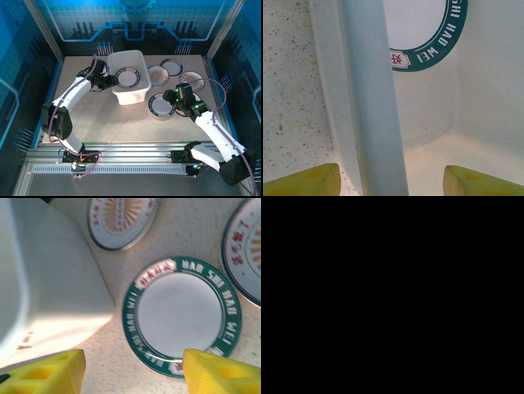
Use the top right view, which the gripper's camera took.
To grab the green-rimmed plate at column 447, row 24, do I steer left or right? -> right
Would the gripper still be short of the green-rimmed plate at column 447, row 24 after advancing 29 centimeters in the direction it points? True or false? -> false
